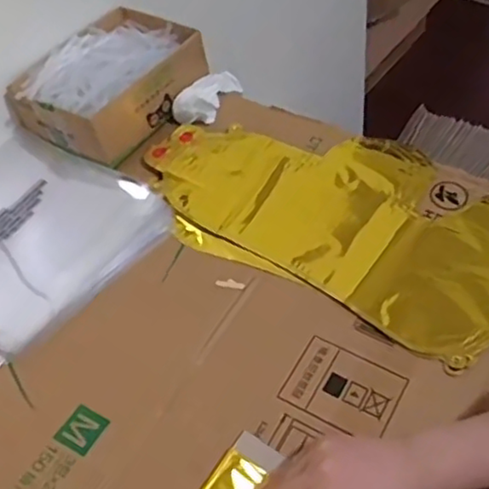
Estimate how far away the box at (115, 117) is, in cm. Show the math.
Edge pixels: (47, 140), (180, 24)
Real span ≈ 19.5 cm
Span in the image = sqrt((180 - 47)^2 + (140 - 24)^2) = 176 px
Focal length ≈ 640 px
Depth = focal length * real span / span in the image = 640 * 19.5 / 176 = 70.9 cm
